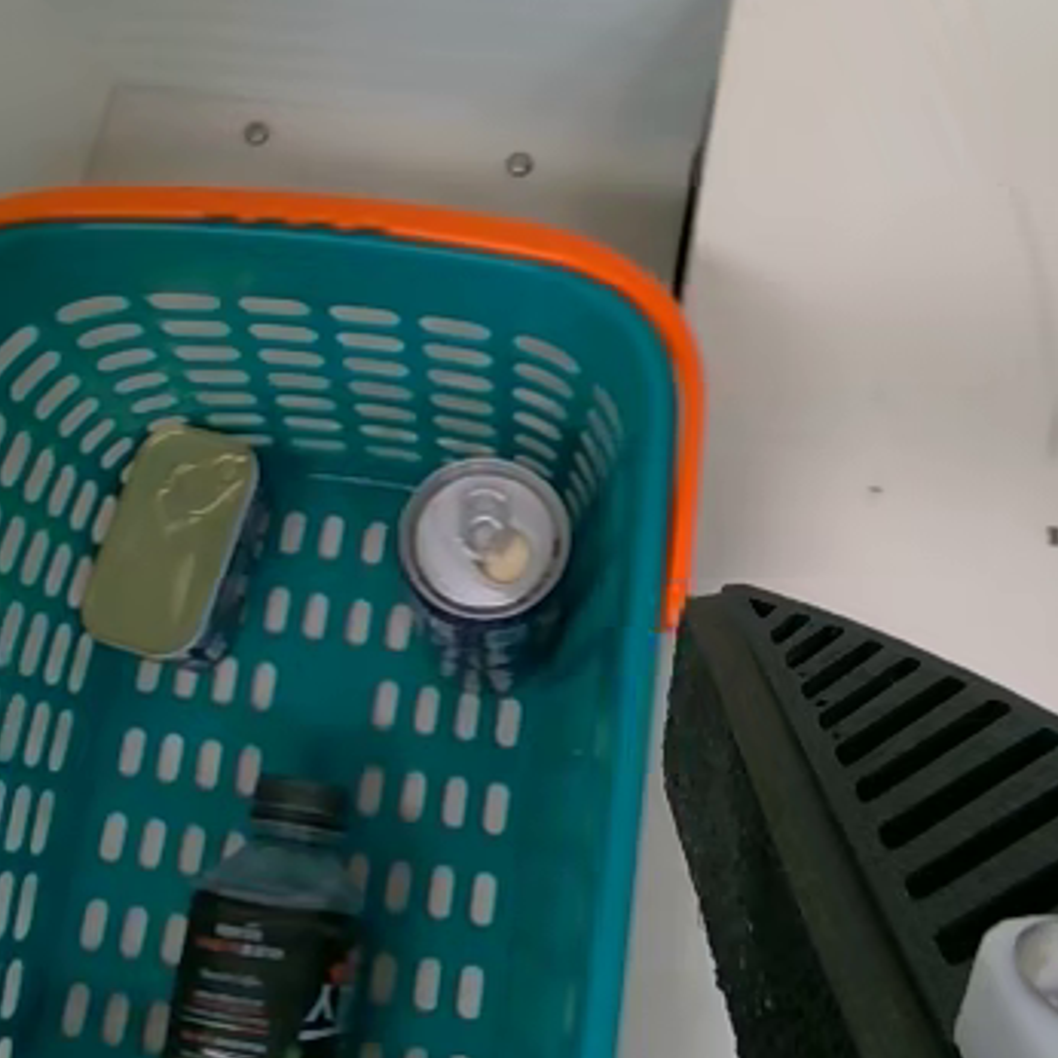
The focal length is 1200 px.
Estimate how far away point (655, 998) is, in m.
0.355
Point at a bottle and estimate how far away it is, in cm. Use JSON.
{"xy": [252, 1035], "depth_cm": 42.6}
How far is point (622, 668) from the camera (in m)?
0.324
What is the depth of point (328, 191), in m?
0.608
